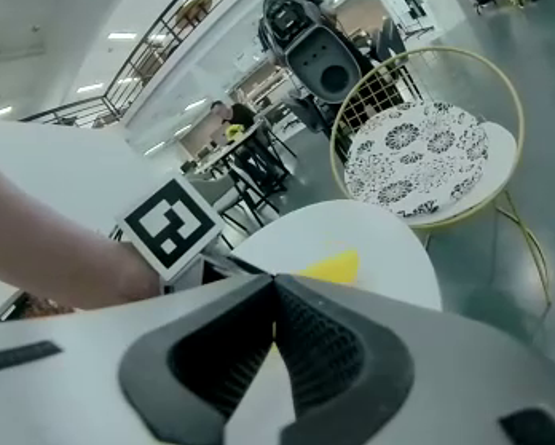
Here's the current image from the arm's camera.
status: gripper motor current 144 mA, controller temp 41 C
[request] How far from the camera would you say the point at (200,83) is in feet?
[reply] The camera is 13.7 ft from the point at (200,83).
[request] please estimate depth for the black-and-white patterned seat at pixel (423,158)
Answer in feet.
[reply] 1.9 ft or so.
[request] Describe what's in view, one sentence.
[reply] A gripper with dark fingers and a square fiducial marker points at a round white surface with a yellow item on it, with a patterned chair nearby and a person seated at a table in the background of a bright indoor space.
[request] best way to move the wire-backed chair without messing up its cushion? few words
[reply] Grip the metal frame, not the cushion.
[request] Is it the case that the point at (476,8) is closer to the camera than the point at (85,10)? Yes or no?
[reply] yes
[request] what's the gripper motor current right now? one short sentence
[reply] The gripper motor current is 144 mA.
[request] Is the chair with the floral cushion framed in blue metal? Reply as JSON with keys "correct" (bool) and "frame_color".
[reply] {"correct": false, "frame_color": "gold"}
